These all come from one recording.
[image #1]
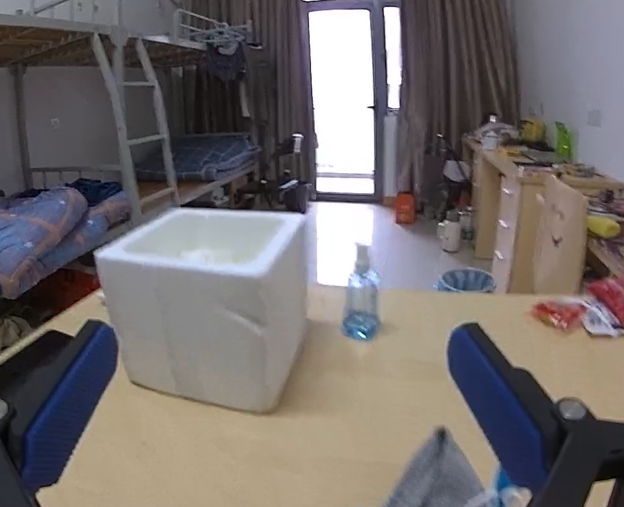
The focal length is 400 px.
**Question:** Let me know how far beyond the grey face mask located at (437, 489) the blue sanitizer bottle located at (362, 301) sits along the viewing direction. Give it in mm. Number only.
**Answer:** 244

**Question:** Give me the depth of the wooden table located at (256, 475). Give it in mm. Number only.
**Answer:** 303

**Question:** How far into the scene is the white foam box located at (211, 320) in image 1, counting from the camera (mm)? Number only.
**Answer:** 340

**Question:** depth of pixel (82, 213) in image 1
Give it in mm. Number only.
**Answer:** 1576

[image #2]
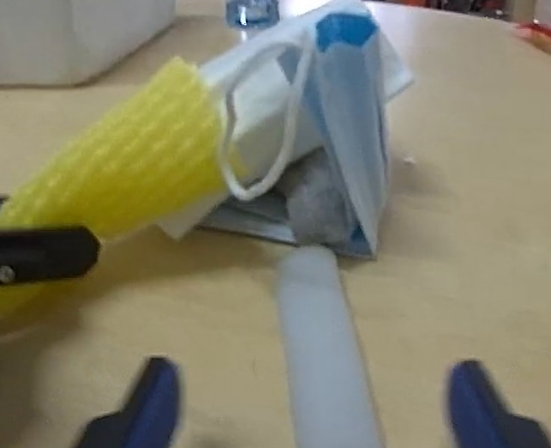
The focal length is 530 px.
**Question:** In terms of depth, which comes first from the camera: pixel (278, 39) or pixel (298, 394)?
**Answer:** pixel (298, 394)

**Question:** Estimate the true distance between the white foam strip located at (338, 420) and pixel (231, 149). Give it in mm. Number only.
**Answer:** 90

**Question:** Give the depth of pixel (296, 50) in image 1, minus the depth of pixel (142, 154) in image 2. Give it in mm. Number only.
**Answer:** 3257

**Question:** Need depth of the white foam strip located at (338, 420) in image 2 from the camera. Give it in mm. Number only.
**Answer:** 130

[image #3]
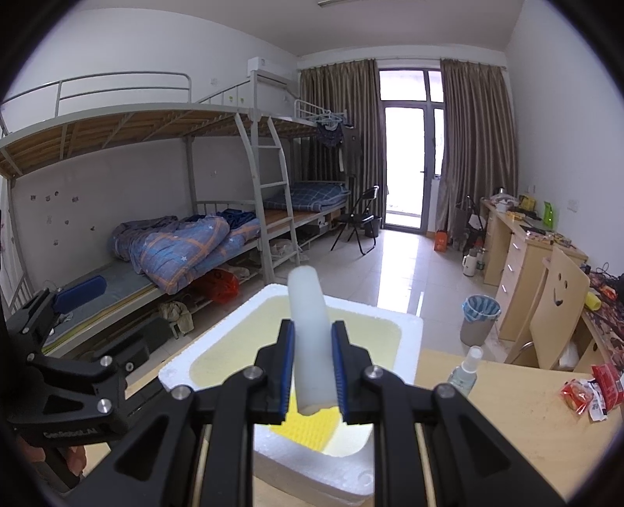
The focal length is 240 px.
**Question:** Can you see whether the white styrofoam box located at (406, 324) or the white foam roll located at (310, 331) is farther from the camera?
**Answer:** white styrofoam box

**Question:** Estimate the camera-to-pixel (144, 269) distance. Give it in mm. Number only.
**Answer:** 1146

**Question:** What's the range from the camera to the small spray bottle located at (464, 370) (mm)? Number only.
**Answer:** 205

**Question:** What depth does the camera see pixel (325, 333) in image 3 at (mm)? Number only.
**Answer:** 122

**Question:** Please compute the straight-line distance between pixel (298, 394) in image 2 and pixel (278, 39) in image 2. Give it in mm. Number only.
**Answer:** 110

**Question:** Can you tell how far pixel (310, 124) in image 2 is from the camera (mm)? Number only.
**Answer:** 168

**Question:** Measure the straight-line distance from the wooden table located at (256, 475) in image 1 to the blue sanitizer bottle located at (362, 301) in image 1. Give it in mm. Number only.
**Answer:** 254

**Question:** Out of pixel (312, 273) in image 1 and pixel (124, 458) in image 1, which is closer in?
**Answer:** pixel (124, 458) in image 1

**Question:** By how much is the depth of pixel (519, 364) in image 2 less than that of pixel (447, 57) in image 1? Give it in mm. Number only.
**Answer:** 2968

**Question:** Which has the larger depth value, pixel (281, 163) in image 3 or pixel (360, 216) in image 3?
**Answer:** pixel (360, 216) in image 3

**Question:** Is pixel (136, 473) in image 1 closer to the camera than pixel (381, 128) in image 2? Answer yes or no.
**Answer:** No

